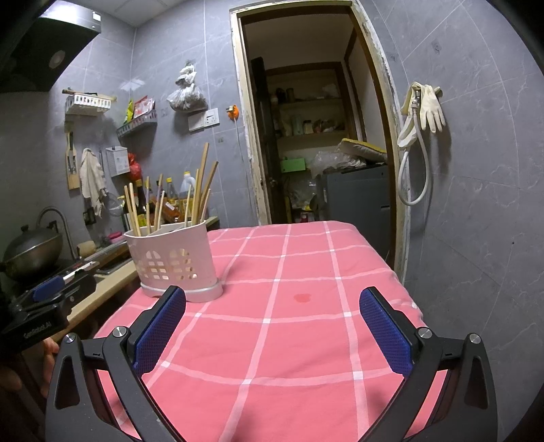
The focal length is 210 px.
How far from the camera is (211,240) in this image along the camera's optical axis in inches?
23.77

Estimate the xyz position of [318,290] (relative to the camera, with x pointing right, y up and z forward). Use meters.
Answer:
(0.075, -0.099, 0.309)

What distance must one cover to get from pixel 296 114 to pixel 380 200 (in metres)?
1.359

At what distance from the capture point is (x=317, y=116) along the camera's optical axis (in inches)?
77.85

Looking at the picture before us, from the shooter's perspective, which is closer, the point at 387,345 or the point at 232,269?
the point at 387,345

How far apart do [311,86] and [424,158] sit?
170.9 cm

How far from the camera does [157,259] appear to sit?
1.019 ft

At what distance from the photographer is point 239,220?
1037 mm

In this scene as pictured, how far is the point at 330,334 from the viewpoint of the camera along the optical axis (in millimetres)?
215

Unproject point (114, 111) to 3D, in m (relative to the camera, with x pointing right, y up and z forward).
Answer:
(-0.916, 0.683, 0.833)

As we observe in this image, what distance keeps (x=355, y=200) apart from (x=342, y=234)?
2.837 ft

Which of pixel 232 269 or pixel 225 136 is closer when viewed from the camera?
pixel 232 269

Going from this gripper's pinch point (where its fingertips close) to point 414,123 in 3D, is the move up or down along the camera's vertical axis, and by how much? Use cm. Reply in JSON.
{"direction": "up", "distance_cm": 46.3}

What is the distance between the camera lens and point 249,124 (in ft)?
2.977

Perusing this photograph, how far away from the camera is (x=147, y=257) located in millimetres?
315

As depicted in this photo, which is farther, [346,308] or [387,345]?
[346,308]

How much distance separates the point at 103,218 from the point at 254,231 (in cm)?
83.3

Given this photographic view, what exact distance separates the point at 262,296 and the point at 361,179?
1.162m

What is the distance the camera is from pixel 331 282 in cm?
32.7

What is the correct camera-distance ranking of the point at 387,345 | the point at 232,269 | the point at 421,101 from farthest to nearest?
the point at 421,101, the point at 232,269, the point at 387,345

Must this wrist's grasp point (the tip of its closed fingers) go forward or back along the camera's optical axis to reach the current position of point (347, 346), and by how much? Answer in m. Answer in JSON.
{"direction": "forward", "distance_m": 0.058}

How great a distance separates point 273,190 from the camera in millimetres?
1683

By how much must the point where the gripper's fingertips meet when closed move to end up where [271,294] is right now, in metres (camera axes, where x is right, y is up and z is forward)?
(0.001, -0.071, 0.192)

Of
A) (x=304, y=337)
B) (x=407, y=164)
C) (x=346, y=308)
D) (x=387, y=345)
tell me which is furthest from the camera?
(x=407, y=164)

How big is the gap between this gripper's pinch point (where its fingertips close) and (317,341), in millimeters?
132

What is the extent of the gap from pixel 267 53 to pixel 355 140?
1377mm

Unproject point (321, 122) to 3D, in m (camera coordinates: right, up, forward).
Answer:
(0.553, 1.116, 1.986)
